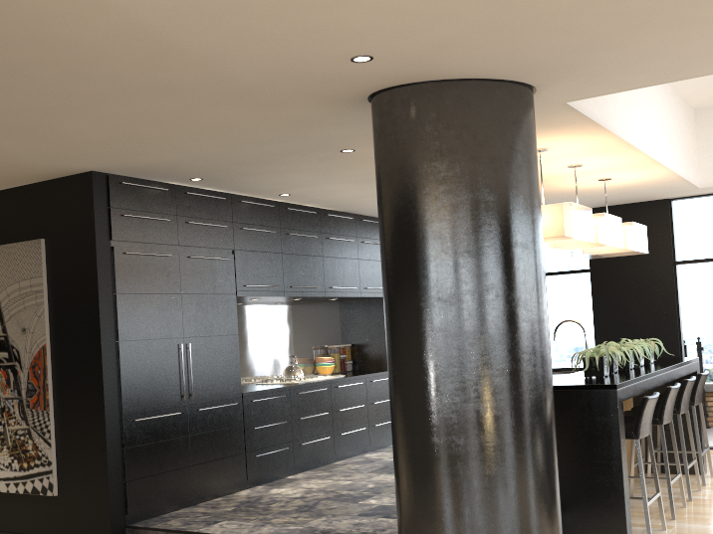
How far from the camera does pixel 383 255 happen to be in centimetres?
461

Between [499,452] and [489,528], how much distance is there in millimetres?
376

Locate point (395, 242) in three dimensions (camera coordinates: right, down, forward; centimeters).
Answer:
(20, -13, 453)

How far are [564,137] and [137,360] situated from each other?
3380 mm

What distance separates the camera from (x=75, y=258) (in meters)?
6.14

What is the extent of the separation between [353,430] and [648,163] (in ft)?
12.3

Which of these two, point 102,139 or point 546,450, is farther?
point 102,139

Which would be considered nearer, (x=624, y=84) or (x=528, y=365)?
(x=528, y=365)

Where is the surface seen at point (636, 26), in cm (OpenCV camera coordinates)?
(119, -103, 391)

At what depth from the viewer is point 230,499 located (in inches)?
269

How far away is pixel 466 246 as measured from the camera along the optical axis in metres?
4.45

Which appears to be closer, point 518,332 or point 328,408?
point 518,332

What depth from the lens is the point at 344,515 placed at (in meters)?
6.05

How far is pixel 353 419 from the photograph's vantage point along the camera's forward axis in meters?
8.88

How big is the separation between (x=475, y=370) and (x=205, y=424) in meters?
3.12

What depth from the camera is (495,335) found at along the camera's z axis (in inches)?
175

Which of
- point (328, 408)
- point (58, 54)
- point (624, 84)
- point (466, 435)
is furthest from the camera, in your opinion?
point (328, 408)

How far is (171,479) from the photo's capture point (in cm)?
646

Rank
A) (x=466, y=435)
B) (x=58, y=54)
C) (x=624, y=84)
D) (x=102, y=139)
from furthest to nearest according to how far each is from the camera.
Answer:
(x=102, y=139) > (x=624, y=84) > (x=466, y=435) > (x=58, y=54)

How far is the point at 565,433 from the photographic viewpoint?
18.9 ft

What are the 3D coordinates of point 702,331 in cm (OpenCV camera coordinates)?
(372, 71, 975)

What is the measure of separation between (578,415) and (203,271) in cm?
309

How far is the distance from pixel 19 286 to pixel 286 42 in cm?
361
